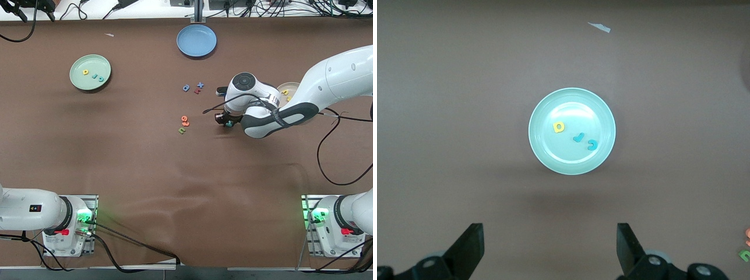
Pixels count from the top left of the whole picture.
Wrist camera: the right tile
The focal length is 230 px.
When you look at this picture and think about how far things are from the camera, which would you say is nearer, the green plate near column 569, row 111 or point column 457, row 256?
point column 457, row 256
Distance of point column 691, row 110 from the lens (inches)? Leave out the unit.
20.9
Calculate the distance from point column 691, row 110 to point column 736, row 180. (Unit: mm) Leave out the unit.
205
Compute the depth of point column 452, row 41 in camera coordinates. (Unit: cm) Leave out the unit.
52.4
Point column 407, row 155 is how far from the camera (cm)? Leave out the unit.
54.4
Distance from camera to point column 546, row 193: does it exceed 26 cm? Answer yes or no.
yes
